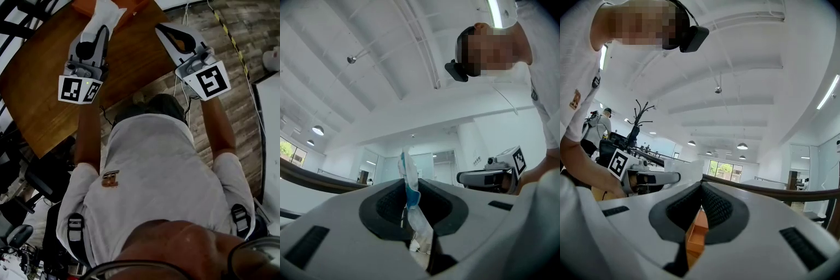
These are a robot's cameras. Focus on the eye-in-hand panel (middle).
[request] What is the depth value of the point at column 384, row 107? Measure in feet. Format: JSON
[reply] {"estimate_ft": 10.5}
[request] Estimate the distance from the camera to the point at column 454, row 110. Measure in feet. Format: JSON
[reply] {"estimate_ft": 6.2}
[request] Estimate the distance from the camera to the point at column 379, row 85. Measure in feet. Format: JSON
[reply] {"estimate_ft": 8.4}
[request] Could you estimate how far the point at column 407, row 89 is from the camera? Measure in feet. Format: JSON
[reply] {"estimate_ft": 9.4}
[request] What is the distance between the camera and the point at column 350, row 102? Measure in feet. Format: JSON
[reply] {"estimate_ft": 9.5}
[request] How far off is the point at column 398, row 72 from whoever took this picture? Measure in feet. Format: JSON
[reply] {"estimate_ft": 7.5}
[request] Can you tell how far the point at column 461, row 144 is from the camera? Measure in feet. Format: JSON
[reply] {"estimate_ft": 12.3}
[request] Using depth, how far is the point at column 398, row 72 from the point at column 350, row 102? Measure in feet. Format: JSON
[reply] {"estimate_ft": 8.8}
